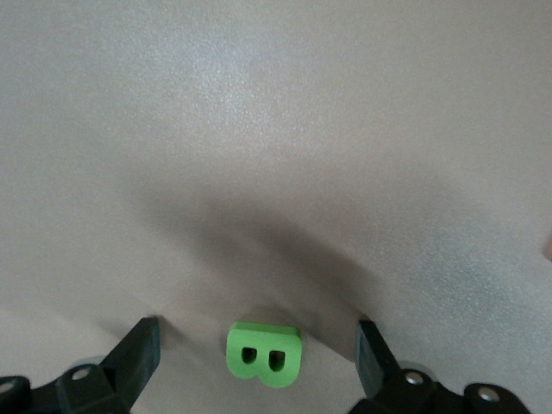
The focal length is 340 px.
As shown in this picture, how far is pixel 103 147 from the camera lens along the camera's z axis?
136 millimetres

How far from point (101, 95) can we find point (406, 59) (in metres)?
0.120

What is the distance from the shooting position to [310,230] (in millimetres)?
137

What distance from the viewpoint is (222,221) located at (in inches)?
5.44

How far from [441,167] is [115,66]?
13.5cm

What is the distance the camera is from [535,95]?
12.6 cm

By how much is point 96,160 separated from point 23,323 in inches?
3.24

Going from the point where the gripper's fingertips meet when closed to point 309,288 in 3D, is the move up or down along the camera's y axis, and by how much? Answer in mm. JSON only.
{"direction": "up", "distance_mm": 29}

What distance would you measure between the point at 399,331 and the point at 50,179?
6.33 inches

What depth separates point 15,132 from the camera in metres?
0.136

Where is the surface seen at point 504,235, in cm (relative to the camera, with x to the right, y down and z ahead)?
(9.2, 1.0, 13.5)

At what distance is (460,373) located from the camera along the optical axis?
144mm

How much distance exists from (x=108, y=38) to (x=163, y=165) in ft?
0.174

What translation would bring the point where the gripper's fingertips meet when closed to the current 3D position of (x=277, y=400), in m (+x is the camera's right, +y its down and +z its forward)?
(0.010, 0.023, -0.015)

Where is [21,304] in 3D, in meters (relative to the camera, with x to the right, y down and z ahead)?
(-0.115, 0.042, 0.147)

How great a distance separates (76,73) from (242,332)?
0.123m

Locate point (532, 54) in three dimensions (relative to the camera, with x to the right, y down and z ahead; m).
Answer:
(0.095, -0.058, 0.124)

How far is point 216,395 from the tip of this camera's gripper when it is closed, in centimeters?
3.1

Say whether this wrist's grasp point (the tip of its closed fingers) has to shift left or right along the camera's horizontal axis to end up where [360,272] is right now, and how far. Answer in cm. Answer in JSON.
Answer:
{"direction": "right", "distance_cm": 4.4}

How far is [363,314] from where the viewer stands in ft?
0.465

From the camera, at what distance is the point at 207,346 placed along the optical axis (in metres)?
0.147

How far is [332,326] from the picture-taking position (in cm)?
14.3
